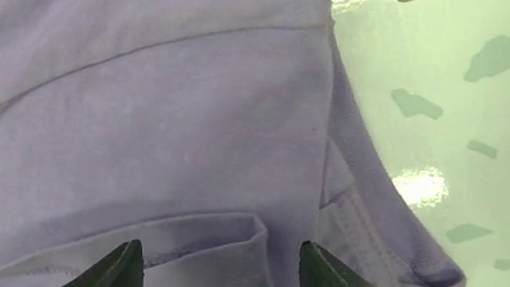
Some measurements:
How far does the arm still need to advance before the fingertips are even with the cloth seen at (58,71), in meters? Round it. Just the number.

0.06

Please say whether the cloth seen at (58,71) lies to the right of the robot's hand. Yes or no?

No.

